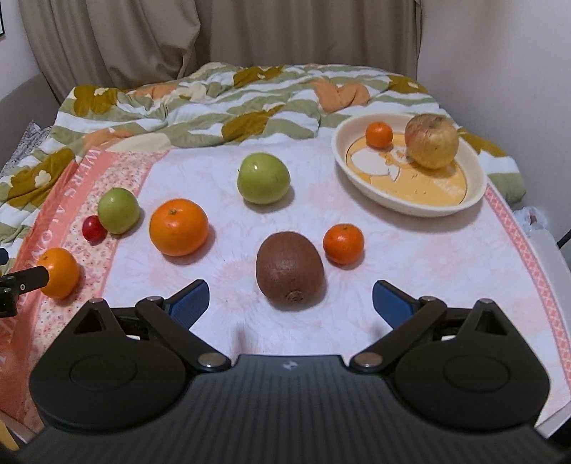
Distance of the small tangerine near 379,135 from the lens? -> 0.325 metres.
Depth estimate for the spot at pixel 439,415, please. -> 0.034 metres.
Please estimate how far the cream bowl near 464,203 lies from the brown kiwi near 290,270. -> 0.189 metres.
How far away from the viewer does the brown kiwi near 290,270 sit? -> 0.194 metres.
